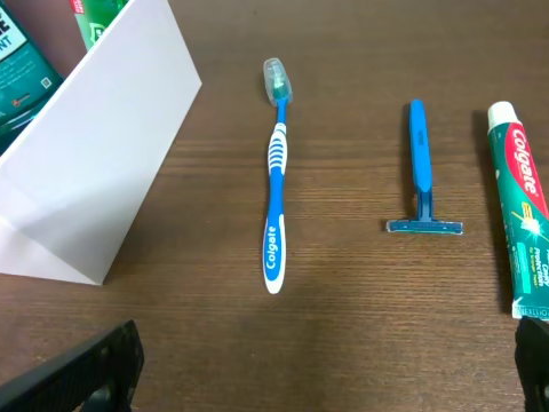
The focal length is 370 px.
With the gripper as reference, the blue razor seen at (420, 172) sits to the right.
Relative to the jaws, the side-to-side position of the toothpaste tube seen at (528, 218) is 11.6 cm to the right.
The separation between the fingertips and the blue toothbrush seen at (278, 195) measures 15.0 cm.
Counting only the direction the gripper points, the blue razor seen at (420, 172) is ahead of the jaw tips by 14.6 cm.
